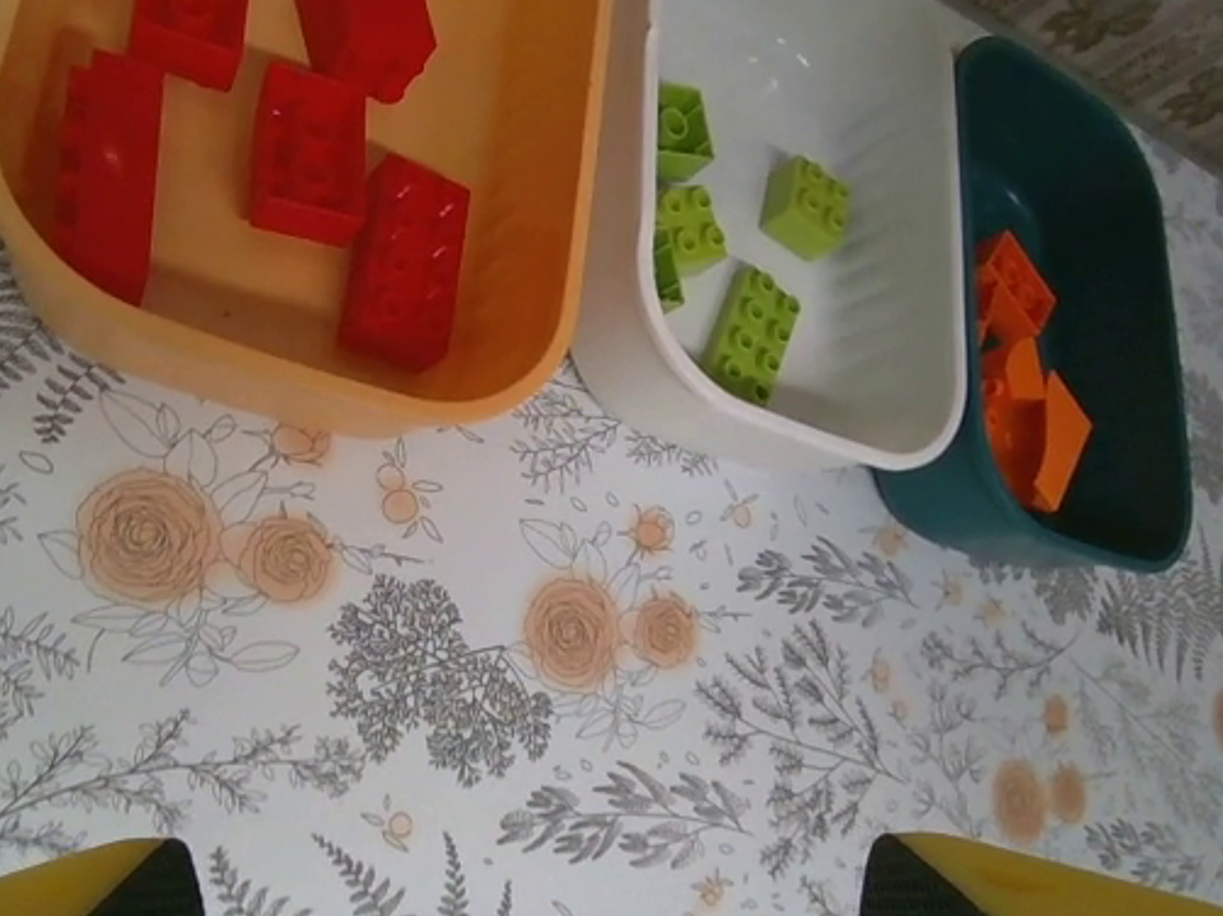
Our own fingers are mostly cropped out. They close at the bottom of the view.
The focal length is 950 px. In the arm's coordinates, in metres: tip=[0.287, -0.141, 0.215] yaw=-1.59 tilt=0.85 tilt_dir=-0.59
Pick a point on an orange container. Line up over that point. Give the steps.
Orange container: pixel (529, 169)
Going straight down, the gripper lands at: (154, 807)
Error right in the picture ≈ 0.098 m
Error up in the picture ≈ 0.204 m
Picture right, in the arm's axes = (cos(yaw), sin(yaw)) = (cos(-1.59), sin(-1.59)) = (-0.019, -1.000)
Picture up, in the arm's axes = (-sin(yaw), cos(yaw)) = (1.000, -0.019)
Move = error right · picture right + error up · picture up = 0.098 · (-0.019, -1.000) + 0.204 · (1.000, -0.019) = (0.202, -0.102) m
New position = tip + move = (0.287, -0.141) + (0.202, -0.102) = (0.489, -0.243) m
Distance to move = √(0.202² + (-0.102)²) = 0.226 m
Already lined up (within 0.02 m)? 0.226 ≥ 0.02, so no
